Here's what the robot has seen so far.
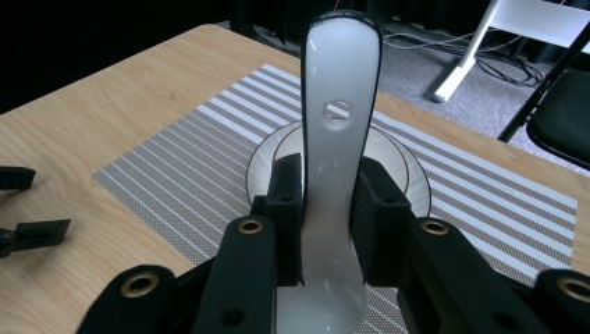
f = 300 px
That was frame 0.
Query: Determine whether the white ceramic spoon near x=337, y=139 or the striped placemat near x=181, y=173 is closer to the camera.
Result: That would be the white ceramic spoon.
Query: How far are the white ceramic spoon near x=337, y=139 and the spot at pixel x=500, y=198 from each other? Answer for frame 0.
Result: Around 12.9 in, point to point.
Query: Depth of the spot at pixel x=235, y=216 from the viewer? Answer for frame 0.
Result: Somewhere near 12.0 in.
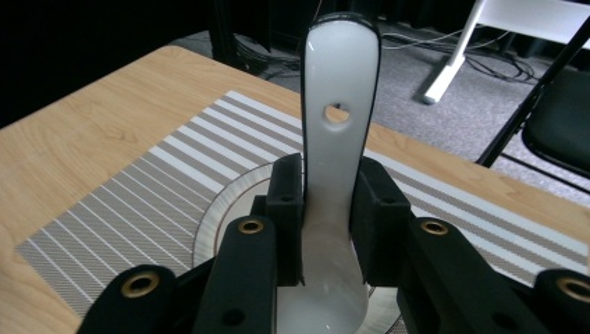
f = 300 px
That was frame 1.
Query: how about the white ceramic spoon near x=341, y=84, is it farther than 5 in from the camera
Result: No
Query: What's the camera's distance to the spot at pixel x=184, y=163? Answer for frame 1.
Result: It's 13.8 in away.
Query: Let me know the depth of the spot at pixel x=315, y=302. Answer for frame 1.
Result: It's 4.0 in away.
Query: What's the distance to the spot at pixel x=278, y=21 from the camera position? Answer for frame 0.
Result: Roughly 64.2 in from the viewpoint.
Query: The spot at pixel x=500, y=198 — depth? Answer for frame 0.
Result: 13.0 in, roughly.
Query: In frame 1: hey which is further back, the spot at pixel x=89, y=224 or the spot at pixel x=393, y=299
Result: It's the spot at pixel x=89, y=224.
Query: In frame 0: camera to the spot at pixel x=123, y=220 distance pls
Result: The camera is 11.7 in from the spot at pixel x=123, y=220.
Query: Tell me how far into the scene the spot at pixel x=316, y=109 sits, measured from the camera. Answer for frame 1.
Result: 3.2 in or so.
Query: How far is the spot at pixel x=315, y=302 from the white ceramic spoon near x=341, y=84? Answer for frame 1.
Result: My estimate is 2.8 in.
